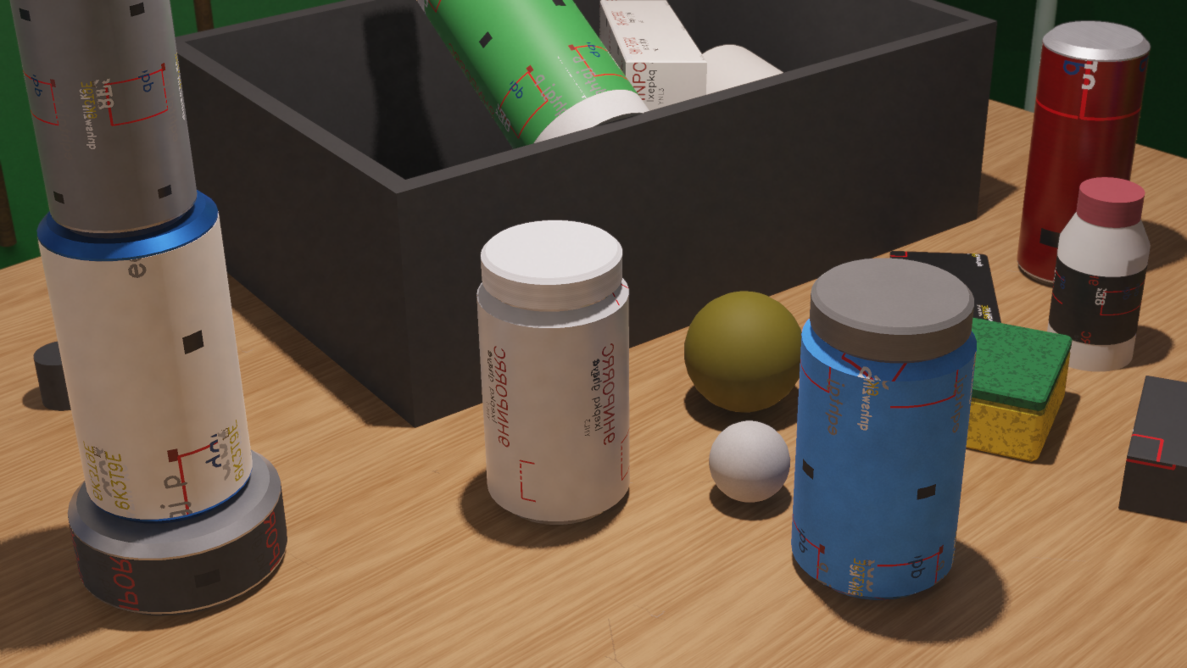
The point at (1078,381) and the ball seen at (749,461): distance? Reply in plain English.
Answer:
Around 204 millimeters, point to point.
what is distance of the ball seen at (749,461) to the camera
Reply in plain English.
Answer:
The camera is 701 millimeters from the ball seen at (749,461).
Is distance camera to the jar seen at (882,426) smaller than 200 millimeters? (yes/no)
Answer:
No
